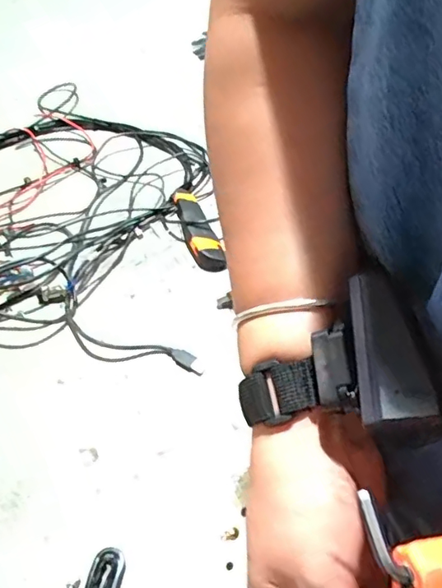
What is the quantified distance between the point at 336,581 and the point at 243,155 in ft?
0.618

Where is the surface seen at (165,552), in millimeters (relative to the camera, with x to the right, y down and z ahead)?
(-46, 212, 447)

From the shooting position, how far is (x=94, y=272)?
2.193 ft

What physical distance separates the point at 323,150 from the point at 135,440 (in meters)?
0.370

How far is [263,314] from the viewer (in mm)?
247

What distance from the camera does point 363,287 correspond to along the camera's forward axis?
22.8cm

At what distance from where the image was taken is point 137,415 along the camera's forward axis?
0.543m

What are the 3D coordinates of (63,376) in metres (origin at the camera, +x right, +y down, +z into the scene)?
(-0.166, 0.087, 0.573)

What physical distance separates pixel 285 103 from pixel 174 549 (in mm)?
368

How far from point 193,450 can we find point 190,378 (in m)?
0.081

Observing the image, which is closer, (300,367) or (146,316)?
(300,367)

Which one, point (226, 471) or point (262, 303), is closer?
point (262, 303)

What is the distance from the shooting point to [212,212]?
767 mm

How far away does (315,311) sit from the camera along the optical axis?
0.792 ft

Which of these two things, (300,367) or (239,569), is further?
(239,569)

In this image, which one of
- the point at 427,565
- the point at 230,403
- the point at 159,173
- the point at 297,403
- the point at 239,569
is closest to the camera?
the point at 427,565

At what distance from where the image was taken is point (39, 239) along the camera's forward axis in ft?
2.208

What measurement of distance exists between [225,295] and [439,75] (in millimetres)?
459

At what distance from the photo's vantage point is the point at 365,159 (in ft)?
0.748

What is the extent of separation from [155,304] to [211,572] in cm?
32.5

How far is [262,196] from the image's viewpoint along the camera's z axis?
9.79 inches

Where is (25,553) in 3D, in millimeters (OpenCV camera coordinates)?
(-162, 215, 457)

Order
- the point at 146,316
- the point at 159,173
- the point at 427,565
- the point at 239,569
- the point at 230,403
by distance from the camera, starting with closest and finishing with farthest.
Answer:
the point at 427,565 → the point at 239,569 → the point at 230,403 → the point at 146,316 → the point at 159,173
